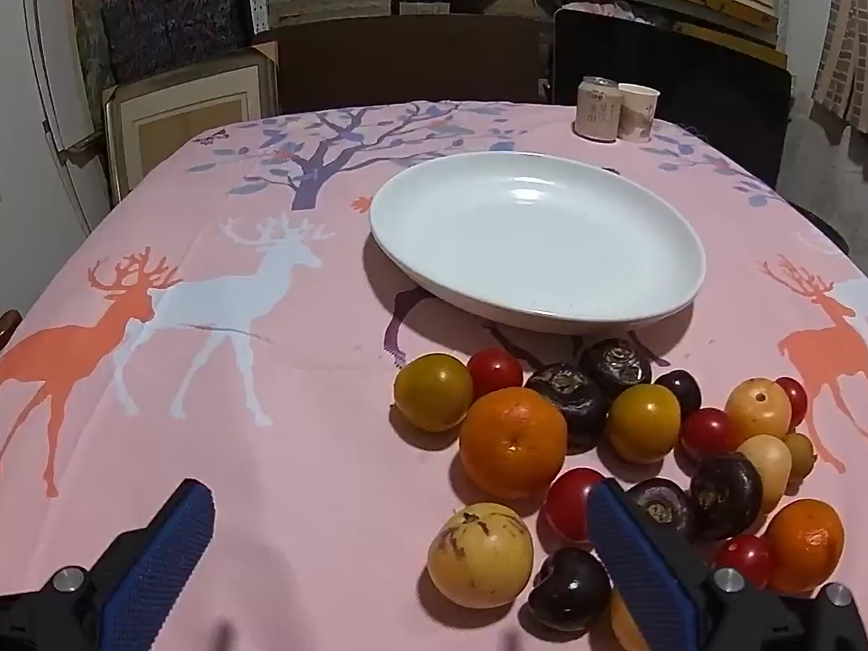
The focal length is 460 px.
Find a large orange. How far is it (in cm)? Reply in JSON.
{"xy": [513, 441], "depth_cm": 17.6}
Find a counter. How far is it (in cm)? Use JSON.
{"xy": [295, 648], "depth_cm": 14.7}
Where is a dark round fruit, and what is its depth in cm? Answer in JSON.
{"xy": [569, 589], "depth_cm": 14.1}
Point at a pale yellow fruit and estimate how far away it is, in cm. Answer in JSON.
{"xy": [480, 555], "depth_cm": 14.2}
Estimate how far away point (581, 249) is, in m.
0.332
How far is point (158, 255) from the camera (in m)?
0.355
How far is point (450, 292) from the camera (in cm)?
25.1
